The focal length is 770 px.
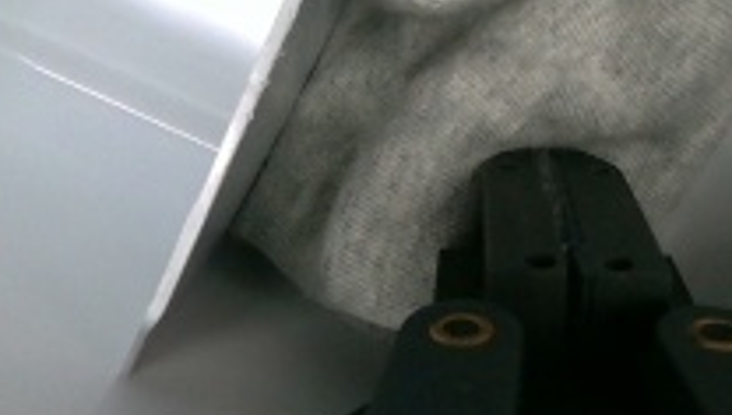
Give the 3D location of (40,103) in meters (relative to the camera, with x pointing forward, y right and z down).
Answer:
(0.120, -0.047, -0.015)

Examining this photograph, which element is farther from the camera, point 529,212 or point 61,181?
point 61,181

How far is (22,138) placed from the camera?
111mm

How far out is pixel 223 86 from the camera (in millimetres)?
126

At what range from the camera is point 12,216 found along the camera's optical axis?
0.10m

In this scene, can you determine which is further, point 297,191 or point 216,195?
point 297,191

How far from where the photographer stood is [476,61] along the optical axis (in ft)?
0.29

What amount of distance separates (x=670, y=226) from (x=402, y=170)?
0.04m

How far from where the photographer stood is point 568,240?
0.07m

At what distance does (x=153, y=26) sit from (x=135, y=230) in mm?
38

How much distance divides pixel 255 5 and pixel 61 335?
0.06 meters

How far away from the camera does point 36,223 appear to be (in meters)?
0.10

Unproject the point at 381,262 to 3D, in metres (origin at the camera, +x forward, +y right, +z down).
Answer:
(0.089, 0.002, 0.006)

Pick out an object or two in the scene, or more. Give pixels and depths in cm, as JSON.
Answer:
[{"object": "bunched grey knitted cloth", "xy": [564, 8], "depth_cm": 8.5}, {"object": "tray wall", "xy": [1, 163], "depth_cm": 10.4}]

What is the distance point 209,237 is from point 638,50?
0.169 ft

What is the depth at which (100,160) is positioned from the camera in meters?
0.11

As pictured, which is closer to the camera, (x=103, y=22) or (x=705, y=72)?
(x=705, y=72)

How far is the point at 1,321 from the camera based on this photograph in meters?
0.08
